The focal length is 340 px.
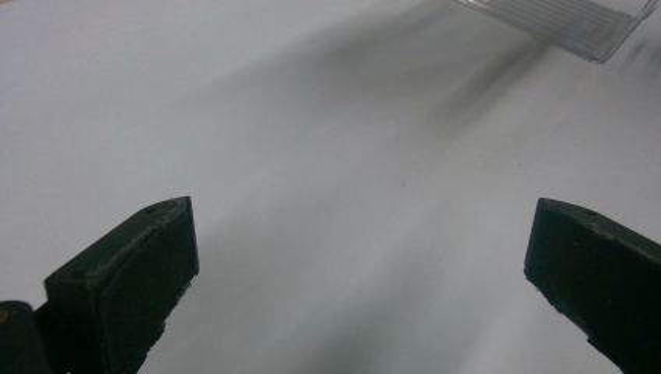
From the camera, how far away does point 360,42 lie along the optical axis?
26.4 cm

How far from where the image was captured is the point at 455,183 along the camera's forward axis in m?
0.193

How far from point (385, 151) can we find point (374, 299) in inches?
3.49

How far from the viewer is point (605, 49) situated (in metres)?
0.270

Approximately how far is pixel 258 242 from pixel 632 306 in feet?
0.471

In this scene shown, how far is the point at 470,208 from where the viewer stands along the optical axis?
0.185 metres

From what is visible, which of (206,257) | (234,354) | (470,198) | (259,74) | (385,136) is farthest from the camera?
(259,74)

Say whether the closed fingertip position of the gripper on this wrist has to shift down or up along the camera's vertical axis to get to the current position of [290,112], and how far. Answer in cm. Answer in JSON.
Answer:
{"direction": "up", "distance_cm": 5.5}

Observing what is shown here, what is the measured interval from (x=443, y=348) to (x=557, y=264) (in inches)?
3.80

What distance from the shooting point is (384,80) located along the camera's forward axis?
24.0 cm

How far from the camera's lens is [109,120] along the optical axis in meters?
0.210

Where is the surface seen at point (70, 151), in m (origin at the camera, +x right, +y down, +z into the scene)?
(-0.152, -0.021, 0.196)

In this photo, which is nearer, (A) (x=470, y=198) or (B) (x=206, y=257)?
(B) (x=206, y=257)

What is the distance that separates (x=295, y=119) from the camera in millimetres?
216

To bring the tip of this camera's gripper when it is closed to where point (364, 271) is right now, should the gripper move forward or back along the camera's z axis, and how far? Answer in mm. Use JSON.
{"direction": "forward", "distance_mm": 49}

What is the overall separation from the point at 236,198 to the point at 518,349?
0.498ft

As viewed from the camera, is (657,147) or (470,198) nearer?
(470,198)

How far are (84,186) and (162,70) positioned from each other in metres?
0.099

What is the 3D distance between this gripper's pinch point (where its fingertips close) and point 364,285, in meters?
0.060

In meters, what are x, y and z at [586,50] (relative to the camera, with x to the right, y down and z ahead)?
(0.205, -0.109, 0.268)

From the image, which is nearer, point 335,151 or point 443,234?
point 443,234

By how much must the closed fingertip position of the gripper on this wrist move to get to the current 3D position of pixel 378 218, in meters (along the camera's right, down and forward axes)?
(0.015, 0.009, 0.065)

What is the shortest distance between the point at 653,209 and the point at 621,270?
0.626 feet

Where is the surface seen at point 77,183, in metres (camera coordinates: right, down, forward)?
(-0.139, -0.002, 0.184)

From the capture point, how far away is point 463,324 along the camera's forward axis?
15.1 centimetres

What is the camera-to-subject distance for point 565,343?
5.81 inches

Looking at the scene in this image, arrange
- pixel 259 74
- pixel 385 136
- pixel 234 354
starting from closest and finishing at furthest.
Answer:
pixel 234 354, pixel 385 136, pixel 259 74
